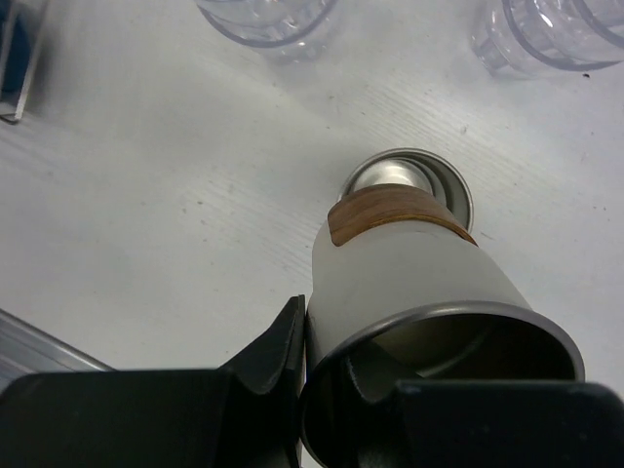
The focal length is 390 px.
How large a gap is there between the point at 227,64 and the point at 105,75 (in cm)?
10.0

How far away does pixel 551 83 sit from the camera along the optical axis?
0.27m

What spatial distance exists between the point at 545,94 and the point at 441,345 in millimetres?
226

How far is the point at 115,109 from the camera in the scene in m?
0.31

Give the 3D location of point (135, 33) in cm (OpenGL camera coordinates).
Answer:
(-14.1, 15.8, -29.0)

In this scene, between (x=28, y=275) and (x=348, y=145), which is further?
(x=28, y=275)

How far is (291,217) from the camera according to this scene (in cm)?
31.3

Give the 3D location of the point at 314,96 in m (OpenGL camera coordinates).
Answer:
(-0.004, 0.108, -0.288)

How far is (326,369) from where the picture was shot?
90mm

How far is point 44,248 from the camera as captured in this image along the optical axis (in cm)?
34.6

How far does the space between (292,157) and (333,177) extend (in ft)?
0.12

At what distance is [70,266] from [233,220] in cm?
16.4

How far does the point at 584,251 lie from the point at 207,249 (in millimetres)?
304

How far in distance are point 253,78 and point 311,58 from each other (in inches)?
1.80

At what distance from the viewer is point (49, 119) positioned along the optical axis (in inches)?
12.38

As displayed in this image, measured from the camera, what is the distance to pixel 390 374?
0.08m

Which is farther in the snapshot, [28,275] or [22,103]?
[28,275]

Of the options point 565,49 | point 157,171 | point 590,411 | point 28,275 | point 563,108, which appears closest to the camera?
point 590,411

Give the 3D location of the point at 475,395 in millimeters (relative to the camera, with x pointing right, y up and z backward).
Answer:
(16, -16, -38)

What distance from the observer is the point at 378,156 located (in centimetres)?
28.6

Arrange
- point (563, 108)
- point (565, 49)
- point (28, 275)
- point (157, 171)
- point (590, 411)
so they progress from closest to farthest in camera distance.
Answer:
point (590, 411) → point (565, 49) → point (563, 108) → point (157, 171) → point (28, 275)

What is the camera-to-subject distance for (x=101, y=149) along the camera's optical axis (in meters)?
0.32

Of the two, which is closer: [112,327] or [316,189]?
[316,189]
